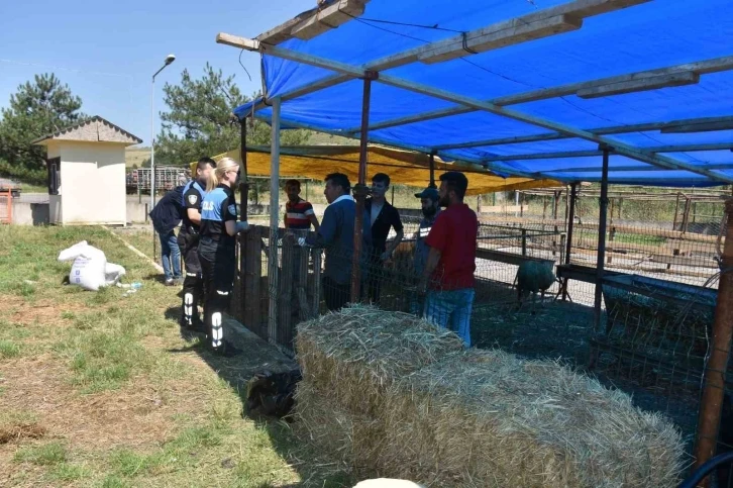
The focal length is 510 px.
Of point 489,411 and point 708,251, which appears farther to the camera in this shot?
point 708,251

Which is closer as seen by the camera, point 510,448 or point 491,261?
point 510,448

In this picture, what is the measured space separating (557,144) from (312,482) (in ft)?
19.0

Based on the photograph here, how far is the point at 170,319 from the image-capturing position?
671 cm

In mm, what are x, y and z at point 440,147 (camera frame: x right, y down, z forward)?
(1242, -1622, 8469)

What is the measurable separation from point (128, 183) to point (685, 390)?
33.6m

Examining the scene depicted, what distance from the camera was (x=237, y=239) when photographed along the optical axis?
674 centimetres

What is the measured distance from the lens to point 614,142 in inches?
245

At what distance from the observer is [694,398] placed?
200 inches

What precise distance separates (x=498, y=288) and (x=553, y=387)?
709 cm

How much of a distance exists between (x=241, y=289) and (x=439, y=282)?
11.2 ft

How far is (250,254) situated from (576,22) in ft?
15.6

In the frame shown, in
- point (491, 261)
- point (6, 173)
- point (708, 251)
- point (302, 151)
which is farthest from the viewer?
point (6, 173)

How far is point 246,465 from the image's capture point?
3.41 meters

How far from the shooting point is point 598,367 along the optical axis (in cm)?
592

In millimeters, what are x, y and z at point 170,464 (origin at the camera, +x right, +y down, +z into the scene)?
(-1327, 1487, 3420)

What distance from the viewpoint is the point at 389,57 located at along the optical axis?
3.88 meters

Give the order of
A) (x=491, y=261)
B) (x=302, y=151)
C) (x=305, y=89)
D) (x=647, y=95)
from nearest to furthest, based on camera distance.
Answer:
(x=647, y=95) < (x=305, y=89) < (x=302, y=151) < (x=491, y=261)

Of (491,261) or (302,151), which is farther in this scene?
(491,261)

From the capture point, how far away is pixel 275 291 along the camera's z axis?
575cm

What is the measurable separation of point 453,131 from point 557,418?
16.9ft

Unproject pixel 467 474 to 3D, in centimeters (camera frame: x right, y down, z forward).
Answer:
(50, 113, 248)

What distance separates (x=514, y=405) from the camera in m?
2.46
